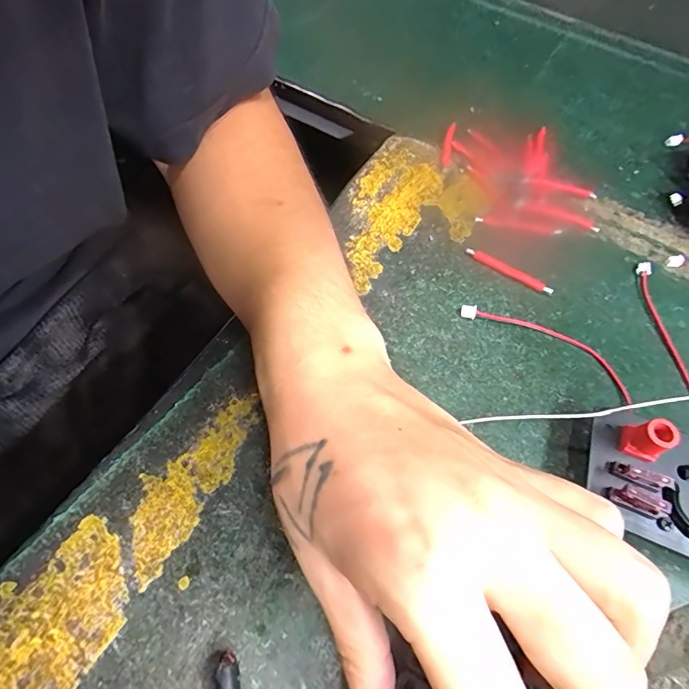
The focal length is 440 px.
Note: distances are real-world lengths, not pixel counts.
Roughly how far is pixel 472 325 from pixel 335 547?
0.568ft

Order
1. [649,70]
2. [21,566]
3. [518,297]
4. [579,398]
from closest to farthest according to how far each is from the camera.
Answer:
[21,566]
[579,398]
[518,297]
[649,70]

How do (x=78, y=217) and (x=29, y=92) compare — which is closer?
(x=29, y=92)

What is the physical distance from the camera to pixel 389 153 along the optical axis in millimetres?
338

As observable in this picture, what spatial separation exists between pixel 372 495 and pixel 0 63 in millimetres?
211

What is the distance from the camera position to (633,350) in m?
0.27

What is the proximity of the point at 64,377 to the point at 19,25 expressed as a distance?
22.1 centimetres

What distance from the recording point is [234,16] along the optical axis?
0.22 metres

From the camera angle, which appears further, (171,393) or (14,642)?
(171,393)

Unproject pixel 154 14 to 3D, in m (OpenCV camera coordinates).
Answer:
(-0.086, -0.150, 0.199)

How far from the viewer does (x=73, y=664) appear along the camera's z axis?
17.7 centimetres

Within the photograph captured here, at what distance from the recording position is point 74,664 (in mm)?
177

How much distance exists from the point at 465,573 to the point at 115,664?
15.6cm

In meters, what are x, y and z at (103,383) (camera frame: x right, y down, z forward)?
(-0.180, 0.029, 0.327)

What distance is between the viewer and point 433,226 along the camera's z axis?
12.04 inches

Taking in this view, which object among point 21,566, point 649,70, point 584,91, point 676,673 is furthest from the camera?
point 649,70

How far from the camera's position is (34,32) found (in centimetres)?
16.9

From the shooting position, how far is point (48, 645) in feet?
0.59

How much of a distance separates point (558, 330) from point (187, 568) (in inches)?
9.52

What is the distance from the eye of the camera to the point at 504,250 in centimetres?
29.8

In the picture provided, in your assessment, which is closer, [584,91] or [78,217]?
[78,217]

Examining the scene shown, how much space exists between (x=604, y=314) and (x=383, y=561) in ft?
0.78

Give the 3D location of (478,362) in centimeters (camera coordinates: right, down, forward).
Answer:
(7.8, 1.0, 25.6)
